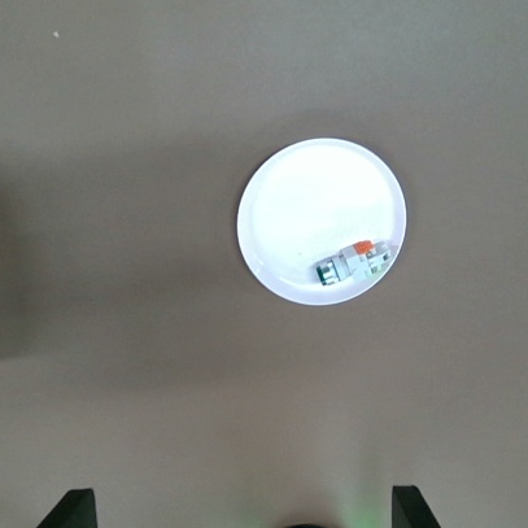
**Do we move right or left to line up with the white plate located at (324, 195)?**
right

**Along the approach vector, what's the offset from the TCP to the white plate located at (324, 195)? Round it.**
40 cm

